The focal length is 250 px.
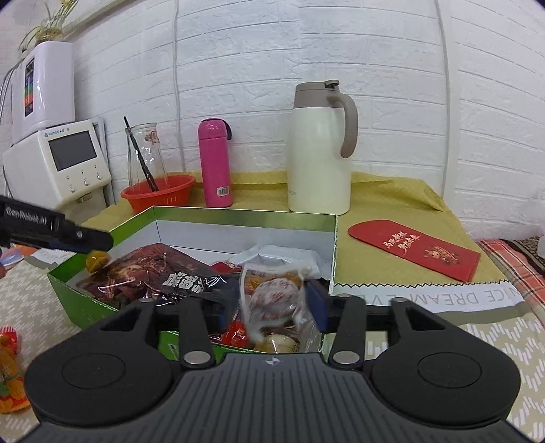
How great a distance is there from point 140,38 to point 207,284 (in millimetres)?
728

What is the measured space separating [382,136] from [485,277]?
37.5 centimetres

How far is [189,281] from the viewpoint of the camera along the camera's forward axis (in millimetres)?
188

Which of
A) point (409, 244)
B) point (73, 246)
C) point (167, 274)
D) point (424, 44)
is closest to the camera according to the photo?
point (73, 246)

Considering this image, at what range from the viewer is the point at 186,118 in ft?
1.90

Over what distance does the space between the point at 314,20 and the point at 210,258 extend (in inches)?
21.25

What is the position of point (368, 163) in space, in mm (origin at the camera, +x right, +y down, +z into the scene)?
(213, -132, 539)

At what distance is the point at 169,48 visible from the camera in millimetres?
510

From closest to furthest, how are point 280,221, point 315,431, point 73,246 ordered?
point 315,431
point 73,246
point 280,221

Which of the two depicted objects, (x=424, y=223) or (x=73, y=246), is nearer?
(x=73, y=246)

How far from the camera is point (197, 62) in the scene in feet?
1.70

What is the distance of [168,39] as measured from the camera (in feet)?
1.64

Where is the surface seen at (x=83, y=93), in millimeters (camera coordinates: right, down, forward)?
(-641, -431, 595)

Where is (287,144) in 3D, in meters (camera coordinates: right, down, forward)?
(0.028, -0.153, 0.492)

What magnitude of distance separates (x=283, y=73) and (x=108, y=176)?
1.916ft

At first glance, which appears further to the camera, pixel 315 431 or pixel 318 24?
pixel 318 24

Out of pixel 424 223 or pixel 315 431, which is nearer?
pixel 315 431

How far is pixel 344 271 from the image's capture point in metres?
0.30

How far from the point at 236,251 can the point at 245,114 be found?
0.35m

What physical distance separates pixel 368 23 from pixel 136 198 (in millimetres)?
635

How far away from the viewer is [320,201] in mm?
470

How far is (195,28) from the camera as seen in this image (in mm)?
480

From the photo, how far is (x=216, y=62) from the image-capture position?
1.681 ft
